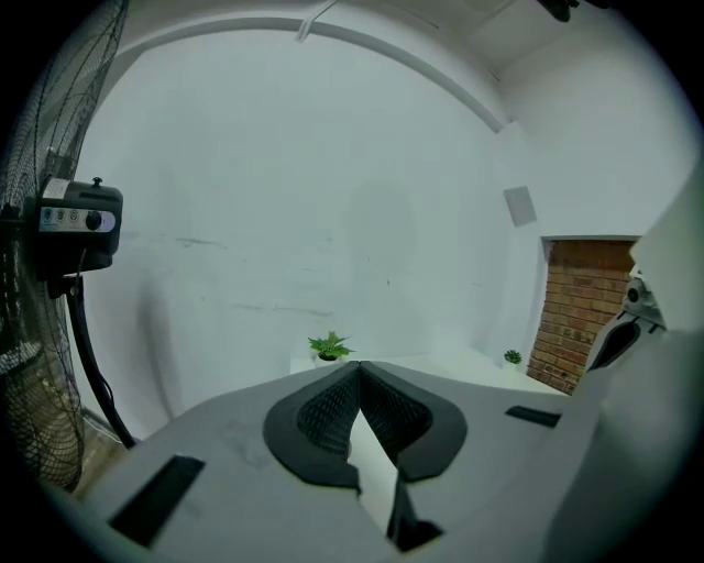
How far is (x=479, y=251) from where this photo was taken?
2.073 ft

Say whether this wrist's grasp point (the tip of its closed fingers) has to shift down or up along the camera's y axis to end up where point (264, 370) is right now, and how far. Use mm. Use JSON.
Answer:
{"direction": "down", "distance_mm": 198}

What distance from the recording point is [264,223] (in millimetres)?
378

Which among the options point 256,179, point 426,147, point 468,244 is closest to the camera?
point 256,179

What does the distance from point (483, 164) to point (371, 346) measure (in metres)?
1.011

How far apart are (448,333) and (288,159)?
815 millimetres

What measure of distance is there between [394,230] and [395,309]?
0.249m

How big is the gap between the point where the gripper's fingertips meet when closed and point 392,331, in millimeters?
441

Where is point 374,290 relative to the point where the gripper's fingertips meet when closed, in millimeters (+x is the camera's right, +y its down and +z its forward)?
(49, -27, 380)

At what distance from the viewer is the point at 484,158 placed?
0.616m

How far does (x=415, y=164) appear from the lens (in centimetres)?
48.9

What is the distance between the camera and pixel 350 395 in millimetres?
83

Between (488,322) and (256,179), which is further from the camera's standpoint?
(488,322)

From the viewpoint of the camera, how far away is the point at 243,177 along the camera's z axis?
343 mm

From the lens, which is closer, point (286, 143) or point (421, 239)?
point (286, 143)

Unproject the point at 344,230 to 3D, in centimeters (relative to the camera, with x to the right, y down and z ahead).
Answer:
(-2.9, -14.2, 44.4)

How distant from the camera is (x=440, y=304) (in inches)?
22.84

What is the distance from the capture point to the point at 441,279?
0.571 metres

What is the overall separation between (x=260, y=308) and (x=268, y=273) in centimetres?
9.5

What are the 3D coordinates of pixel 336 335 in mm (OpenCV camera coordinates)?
(-53, 147, 436)

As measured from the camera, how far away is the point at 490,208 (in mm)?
644

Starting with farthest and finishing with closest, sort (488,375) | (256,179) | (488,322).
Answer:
(488,322) > (488,375) > (256,179)

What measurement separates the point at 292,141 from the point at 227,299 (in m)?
0.465

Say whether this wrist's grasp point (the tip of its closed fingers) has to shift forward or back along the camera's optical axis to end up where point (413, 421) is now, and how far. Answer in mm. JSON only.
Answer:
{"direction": "back", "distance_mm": 55}

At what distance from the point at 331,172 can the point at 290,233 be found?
20.8cm

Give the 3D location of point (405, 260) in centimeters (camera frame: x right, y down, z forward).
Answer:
(15.8, -7.0, 51.3)

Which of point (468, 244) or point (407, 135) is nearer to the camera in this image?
point (407, 135)
